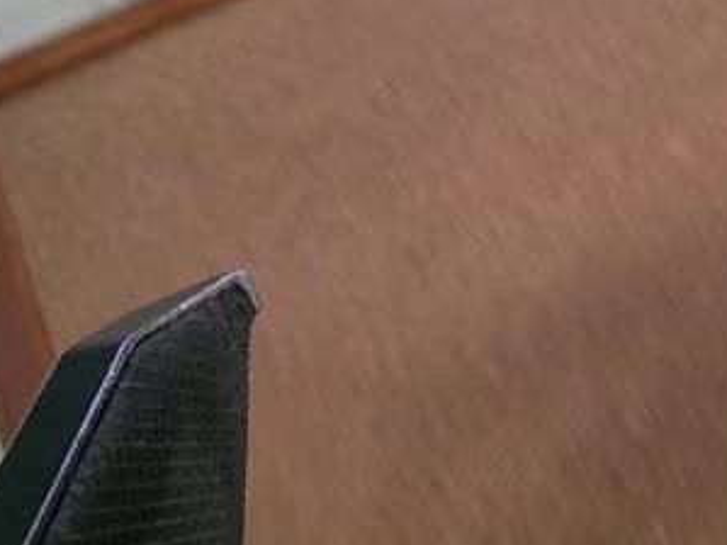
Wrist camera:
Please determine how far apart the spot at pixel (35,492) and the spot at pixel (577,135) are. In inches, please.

~10in.

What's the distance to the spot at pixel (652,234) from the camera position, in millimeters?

~263mm.

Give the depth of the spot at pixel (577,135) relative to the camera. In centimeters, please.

~29cm.

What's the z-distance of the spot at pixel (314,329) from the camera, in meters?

~0.26m.

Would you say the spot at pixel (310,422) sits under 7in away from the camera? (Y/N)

N.

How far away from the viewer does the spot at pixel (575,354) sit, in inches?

~10in.

